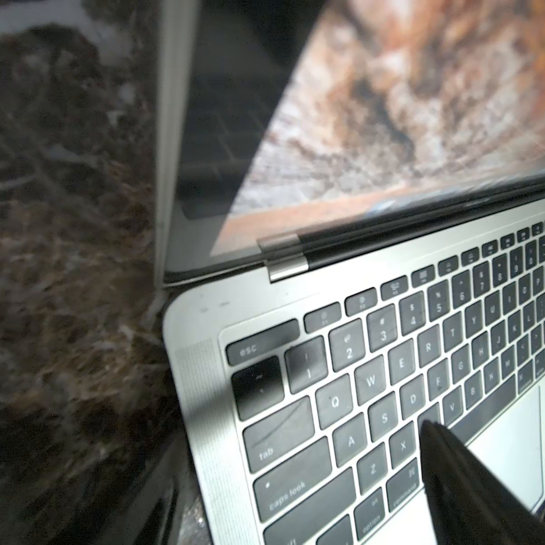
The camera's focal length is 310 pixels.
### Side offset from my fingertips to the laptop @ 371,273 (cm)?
2.8 cm right

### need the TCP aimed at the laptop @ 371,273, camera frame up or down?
Up

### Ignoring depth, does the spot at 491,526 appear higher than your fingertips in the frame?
No

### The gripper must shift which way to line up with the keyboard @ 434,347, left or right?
Right

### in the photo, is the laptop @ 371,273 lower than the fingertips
No

